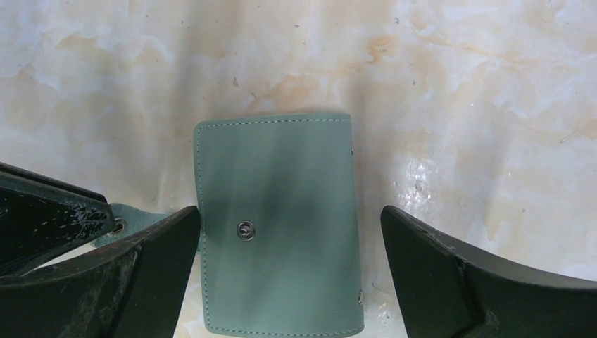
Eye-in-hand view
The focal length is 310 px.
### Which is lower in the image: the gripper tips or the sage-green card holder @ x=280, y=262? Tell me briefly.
The sage-green card holder @ x=280, y=262 is lower in the image.

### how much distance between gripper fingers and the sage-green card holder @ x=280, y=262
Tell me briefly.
The sage-green card holder is 2.4 centimeters away.

